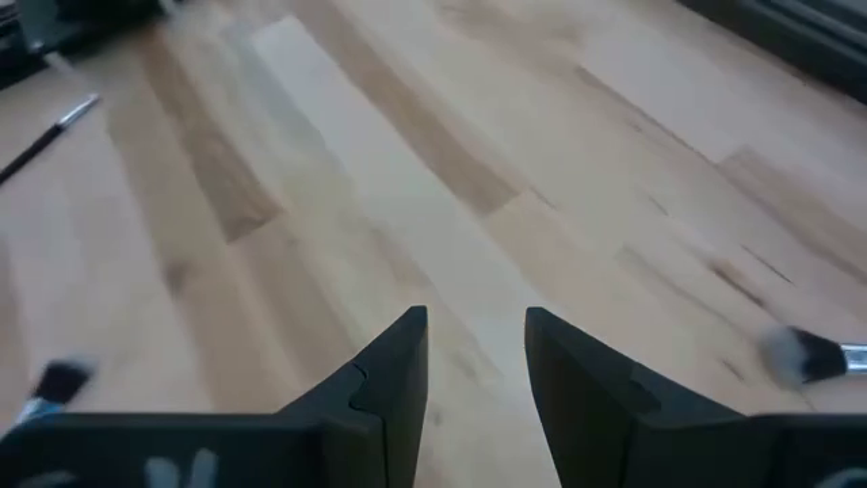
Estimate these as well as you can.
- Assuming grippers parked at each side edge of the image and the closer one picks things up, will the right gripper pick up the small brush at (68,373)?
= no
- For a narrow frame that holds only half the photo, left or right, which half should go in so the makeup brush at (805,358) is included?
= right
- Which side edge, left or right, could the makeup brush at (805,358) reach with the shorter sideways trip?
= right
